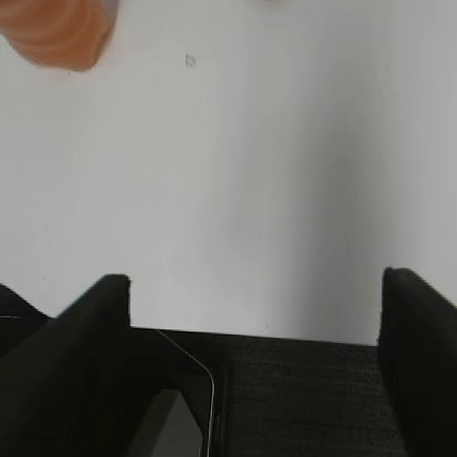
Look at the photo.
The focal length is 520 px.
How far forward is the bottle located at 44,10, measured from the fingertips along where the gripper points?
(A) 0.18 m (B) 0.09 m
A
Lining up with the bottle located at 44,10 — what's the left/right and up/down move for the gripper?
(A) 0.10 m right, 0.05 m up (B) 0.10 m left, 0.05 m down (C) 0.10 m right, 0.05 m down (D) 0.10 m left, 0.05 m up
D
